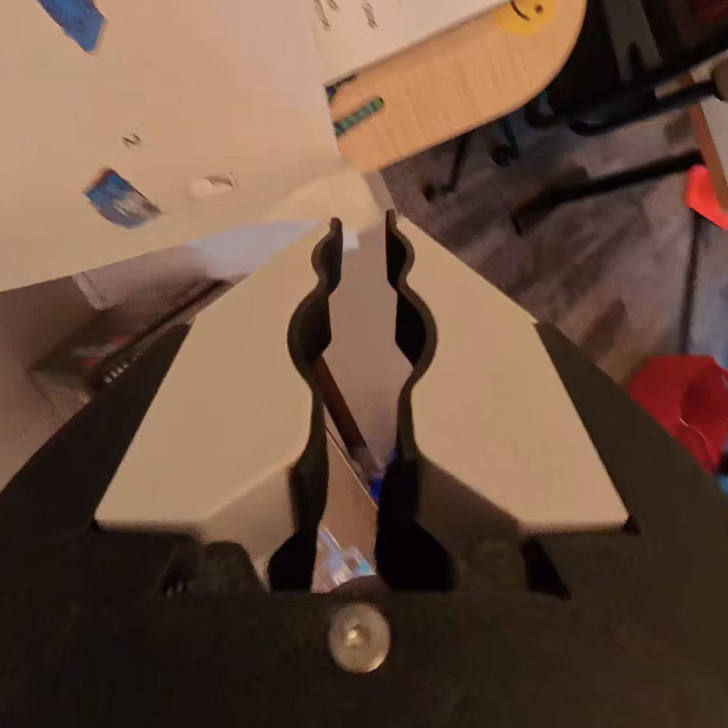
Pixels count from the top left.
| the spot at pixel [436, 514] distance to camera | 7.7 centimeters |
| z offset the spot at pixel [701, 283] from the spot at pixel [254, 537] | 266.8 centimeters |
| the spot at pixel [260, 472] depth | 7.2 centimeters |
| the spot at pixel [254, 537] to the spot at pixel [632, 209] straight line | 269.6 centimeters |
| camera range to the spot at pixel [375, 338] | 52.8 centimeters |
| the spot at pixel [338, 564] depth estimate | 27.2 centimeters |
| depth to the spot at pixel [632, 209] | 233.9 centimeters |
